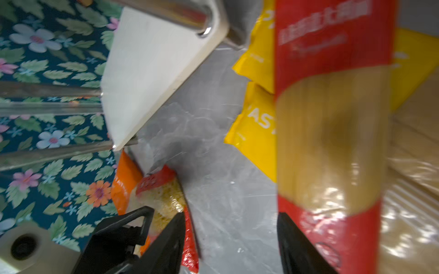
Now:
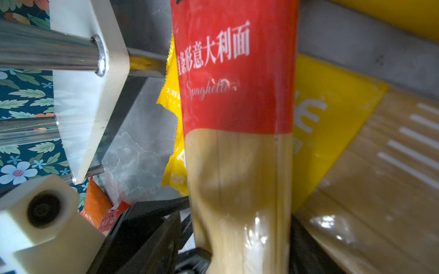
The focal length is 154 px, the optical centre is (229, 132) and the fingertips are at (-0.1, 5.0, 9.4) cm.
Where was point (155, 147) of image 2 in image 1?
[210, 113]
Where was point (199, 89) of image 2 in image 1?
[313, 47]
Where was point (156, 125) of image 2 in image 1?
[214, 93]
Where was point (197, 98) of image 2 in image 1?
[308, 54]
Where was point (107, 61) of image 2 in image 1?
[216, 24]
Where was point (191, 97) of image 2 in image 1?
[301, 55]
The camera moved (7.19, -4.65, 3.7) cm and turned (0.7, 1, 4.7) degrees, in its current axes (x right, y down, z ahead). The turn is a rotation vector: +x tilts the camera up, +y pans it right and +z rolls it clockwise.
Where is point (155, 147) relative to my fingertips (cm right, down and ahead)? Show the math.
Match in image 1: (210, 113)
Lens distortion: small
Corrected for the turn = (210, 113) rotated by (-0.7, -1, -4.7) degrees = (206, 117)
Parallax in x = 206 - 155 = 51 px
Pixels from centre = 206 - 229 = -23 px
Depth = (focal length * move right - pixels from centre * move ahead) / parallax = (154 * 7.19 - (-23) * 3.7) / 51 = (1107.26 - (-85.1)) / 51 = 1192.36 / 51 = 23.4 cm
Right of the camera ~ -11.3 cm
Down from the camera ~ 2.1 cm
From the fingertips = (right, down, depth) - fingertips = (-11.3, 2.1, 23.4) - (-0.1, 5.0, 9.4) = (-11.2, -2.9, 14.0) cm
Would the fingertips close on that exact spot? no
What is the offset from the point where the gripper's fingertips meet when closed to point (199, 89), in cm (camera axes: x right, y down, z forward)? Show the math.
Match in image 1: (313, 47)
Lens distortion: small
Corrected for the turn = (313, 47) rotated by (-0.7, -1, -4.7) degrees = (302, 44)
Parallax in x = 302 - 199 = 103 px
Pixels from centre = 302 - 229 = 73 px
Depth = (focal length * move right - pixels from centre * move ahead) / parallax = (154 * 7.19 - 73 * 3.7) / 103 = (1107.26 - 270.1) / 103 = 837.16 / 103 = 8.1 cm
Right of the camera ~ -1.6 cm
Down from the camera ~ -2.1 cm
From the fingertips = (right, down, depth) - fingertips = (-1.6, -2.1, 8.1) - (-0.1, 5.0, 9.4) = (-1.5, -7.1, -1.3) cm
Would the fingertips close on that exact spot? no
